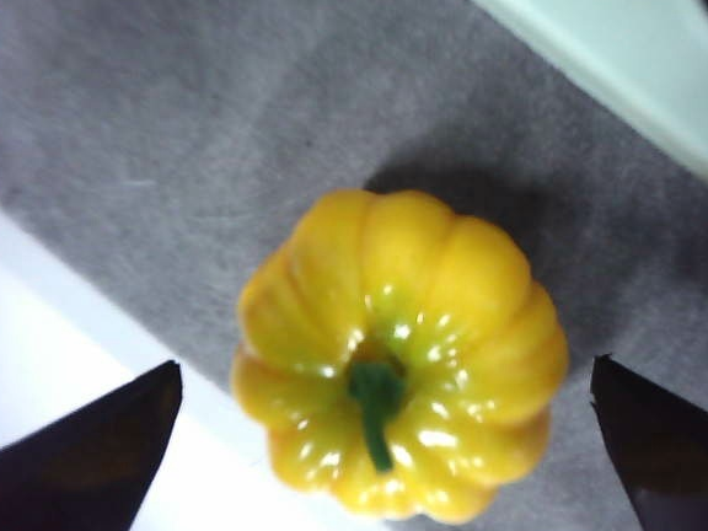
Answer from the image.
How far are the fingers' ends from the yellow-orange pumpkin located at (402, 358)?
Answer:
It's 0.7 cm.
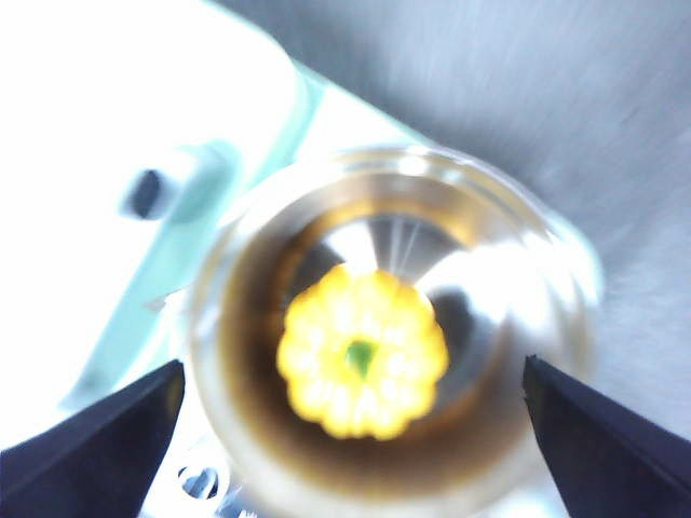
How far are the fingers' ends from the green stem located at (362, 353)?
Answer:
It's 9.9 cm.
